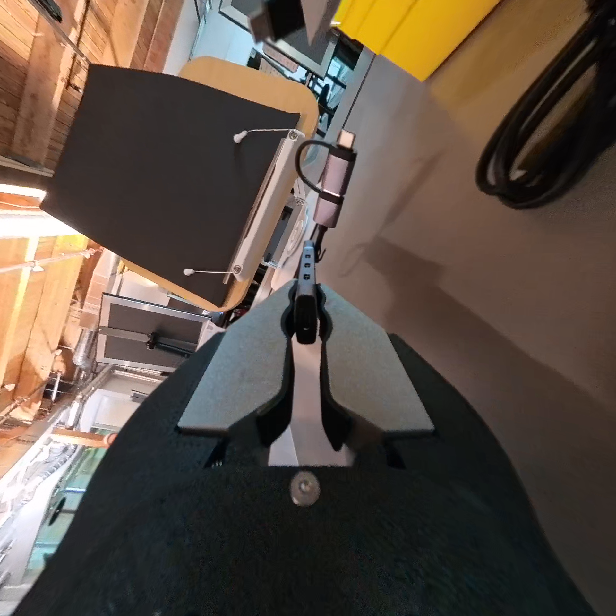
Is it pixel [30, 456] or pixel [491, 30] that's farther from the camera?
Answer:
Pixel [30, 456]
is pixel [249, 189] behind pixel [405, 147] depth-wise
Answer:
Yes
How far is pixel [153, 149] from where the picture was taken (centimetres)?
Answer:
Approx. 41.0 cm
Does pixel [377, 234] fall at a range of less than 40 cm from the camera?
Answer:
Yes
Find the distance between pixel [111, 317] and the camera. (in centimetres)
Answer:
Approx. 78.1 cm
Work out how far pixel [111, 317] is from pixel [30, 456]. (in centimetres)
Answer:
Approx. 606.8 cm
